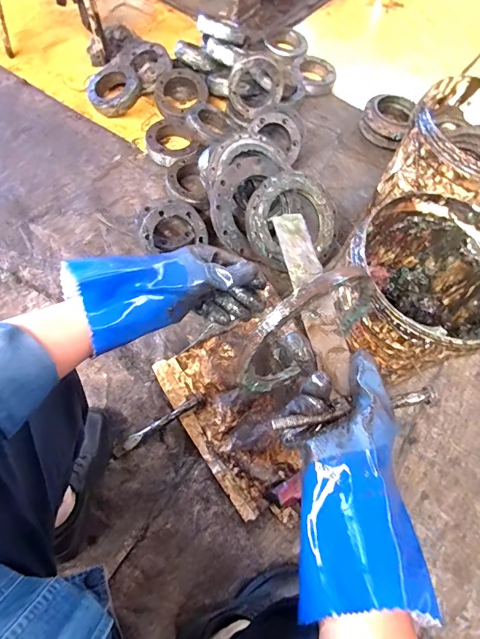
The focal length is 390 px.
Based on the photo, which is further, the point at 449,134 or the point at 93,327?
the point at 449,134

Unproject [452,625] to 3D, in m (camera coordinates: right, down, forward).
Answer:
(0.370, 0.534, 0.675)

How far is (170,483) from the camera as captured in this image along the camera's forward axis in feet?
2.470

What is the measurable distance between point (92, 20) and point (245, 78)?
0.469 m

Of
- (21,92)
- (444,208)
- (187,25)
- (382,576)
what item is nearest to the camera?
(382,576)

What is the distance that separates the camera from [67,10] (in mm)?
1271

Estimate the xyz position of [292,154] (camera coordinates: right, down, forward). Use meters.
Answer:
(0.143, -0.450, 1.057)

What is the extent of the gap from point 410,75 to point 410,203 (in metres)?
0.982

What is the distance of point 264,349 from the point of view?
0.863m

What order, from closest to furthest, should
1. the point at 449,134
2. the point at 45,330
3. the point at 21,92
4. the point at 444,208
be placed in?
the point at 45,330, the point at 444,208, the point at 449,134, the point at 21,92

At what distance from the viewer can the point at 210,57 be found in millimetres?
1160

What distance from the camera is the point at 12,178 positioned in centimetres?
104.2

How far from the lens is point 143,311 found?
40.9cm

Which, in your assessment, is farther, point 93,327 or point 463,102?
point 463,102

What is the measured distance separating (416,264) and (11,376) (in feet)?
2.611

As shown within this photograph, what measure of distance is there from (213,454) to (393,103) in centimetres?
112.7

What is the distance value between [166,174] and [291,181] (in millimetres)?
351

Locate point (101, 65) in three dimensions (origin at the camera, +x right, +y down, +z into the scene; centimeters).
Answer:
(-43.8, -80.6, 122.5)

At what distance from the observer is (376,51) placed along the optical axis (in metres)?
1.424

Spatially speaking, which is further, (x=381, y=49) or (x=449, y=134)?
(x=381, y=49)

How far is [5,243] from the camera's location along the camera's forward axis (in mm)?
951

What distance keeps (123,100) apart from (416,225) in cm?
89.7

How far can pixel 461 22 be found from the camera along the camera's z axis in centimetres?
141.8
